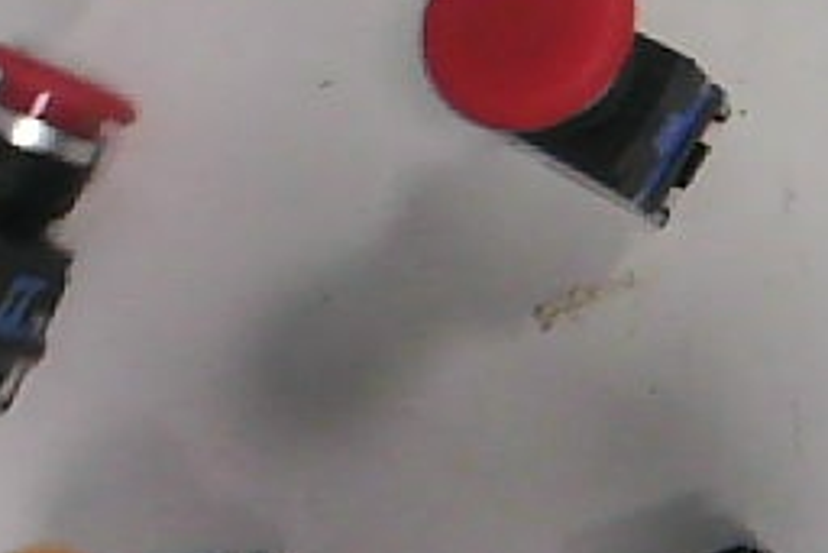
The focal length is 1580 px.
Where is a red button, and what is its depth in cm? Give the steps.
Position in the image: (532, 11)
Edges: (425, 24), (632, 24)
Apparent span = 632 - 425 = 207 px
Real span ≈ 3.7 cm
Distance from the camera = focal length * real span / apparent span = 1580 * 3.7 / 207 = 28.2 cm
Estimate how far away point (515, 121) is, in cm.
26.4
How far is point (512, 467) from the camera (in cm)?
32.6
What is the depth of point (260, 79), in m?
0.363
